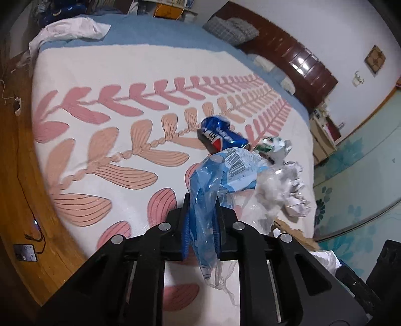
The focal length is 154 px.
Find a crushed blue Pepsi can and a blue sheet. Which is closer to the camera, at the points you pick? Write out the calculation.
Crushed blue Pepsi can: pixel (221, 135), depth ≈ 26.4 cm
Blue sheet: pixel (156, 33), depth ≈ 59.8 cm
Compare the depths: 26.4 < 59.8
Closer to the camera: crushed blue Pepsi can
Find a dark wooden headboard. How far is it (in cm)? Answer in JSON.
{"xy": [301, 58], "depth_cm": 115.4}
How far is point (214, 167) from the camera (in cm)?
12.0
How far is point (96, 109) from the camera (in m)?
0.187
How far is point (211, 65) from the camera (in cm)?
58.3
